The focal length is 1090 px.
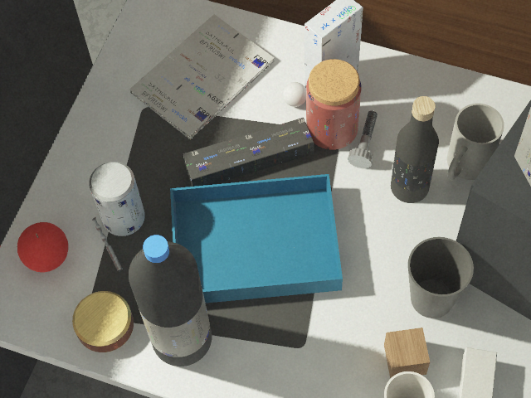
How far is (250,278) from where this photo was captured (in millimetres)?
1618

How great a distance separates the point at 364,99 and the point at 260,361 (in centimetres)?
47.3

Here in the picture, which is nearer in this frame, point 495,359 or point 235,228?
point 495,359

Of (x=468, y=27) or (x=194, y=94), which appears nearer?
(x=194, y=94)

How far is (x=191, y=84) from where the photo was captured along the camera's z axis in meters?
1.774

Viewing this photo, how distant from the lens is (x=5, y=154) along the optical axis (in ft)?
6.382

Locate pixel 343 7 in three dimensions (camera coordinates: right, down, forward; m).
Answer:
(0.117, -0.287, 1.624)

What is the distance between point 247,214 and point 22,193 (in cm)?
59.2

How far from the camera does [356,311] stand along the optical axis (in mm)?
1592

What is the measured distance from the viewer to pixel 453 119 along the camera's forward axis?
174.0 centimetres

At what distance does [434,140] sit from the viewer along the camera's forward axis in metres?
1.543

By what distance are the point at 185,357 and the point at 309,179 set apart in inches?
13.16

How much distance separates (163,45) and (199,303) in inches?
22.49

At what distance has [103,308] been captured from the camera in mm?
1569

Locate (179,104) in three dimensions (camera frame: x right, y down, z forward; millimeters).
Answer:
(-139, -154, 1757)

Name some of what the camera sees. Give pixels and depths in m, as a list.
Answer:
- jar (333,104): 1.602 m
- can (103,321): 1.559 m

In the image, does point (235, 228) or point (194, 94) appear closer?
point (235, 228)

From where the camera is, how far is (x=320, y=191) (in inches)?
66.24
